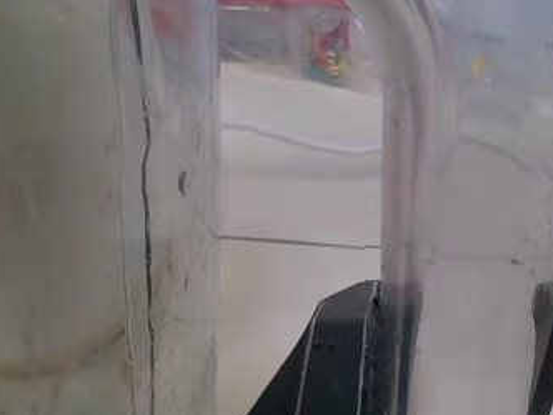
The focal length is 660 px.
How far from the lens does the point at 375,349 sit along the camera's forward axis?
0.250 feet

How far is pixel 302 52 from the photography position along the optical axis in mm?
518

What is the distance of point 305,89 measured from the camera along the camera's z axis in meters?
0.49

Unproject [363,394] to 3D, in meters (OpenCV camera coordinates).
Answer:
(0.009, 0.019, 0.066)

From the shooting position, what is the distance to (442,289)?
7.6cm

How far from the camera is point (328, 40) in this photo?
0.52 metres

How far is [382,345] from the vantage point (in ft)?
0.27

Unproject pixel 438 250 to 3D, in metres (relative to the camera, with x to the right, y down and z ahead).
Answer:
(0.019, 0.005, 0.074)

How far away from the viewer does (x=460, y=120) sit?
0.231 feet

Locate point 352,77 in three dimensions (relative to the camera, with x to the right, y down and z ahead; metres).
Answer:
(0.059, -0.099, 0.509)

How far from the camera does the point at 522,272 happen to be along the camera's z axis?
7.4 cm

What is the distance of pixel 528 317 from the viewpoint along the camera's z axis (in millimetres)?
76
